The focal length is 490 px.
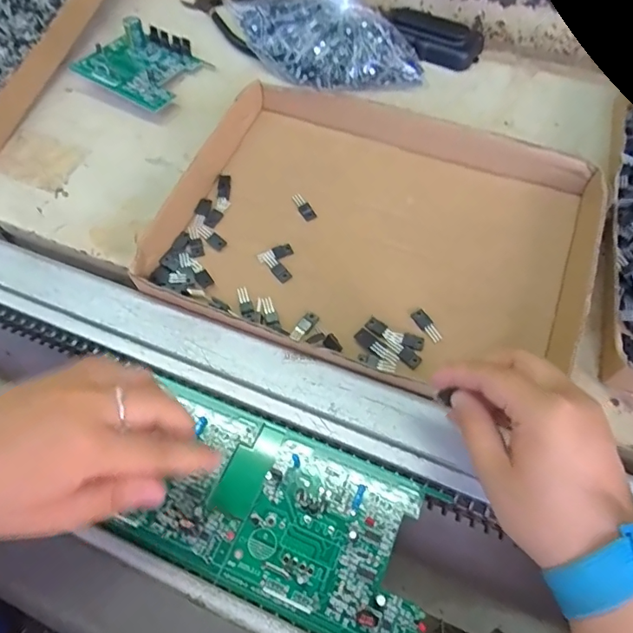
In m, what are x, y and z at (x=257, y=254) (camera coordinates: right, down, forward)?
(-0.047, -0.050, 0.394)

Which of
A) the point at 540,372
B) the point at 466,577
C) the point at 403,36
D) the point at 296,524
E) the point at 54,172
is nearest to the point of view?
the point at 540,372

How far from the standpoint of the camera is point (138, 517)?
0.945 ft

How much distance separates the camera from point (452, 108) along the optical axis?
1.560 feet

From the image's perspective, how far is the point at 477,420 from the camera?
252 mm

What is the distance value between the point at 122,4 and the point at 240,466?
568 millimetres

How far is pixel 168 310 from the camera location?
1.170 feet

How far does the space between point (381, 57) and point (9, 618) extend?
53.2cm

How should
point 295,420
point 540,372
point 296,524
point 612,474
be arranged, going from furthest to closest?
point 295,420 → point 296,524 → point 540,372 → point 612,474

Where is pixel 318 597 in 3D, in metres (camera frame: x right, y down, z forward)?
(0.001, 0.152, 0.267)

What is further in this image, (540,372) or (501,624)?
(501,624)

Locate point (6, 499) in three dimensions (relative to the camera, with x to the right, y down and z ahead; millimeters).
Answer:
(-137, 81, 218)

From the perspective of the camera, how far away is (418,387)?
0.32 meters

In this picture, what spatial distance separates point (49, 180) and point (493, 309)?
1.334 ft

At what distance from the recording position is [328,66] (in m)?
0.48

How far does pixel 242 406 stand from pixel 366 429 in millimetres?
84

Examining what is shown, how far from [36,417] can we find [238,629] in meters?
0.15

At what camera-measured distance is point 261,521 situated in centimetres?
28.9

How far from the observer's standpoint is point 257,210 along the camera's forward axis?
414mm

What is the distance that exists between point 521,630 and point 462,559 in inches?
2.23

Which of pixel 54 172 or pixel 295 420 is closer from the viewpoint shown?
pixel 295 420

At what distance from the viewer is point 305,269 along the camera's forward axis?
0.39 m

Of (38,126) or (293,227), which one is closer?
(293,227)
